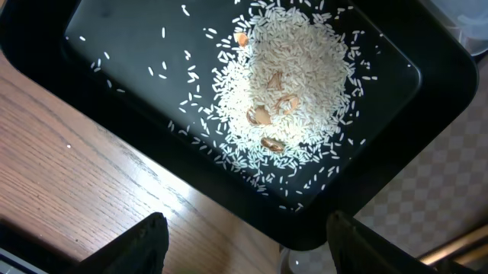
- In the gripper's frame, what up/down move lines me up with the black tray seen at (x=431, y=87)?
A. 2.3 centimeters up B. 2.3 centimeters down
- A. 2.3 centimeters up
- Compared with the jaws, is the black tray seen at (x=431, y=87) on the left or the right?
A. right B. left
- A. right
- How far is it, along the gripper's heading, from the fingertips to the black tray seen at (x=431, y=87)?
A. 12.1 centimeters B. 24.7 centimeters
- A. 12.1 centimeters
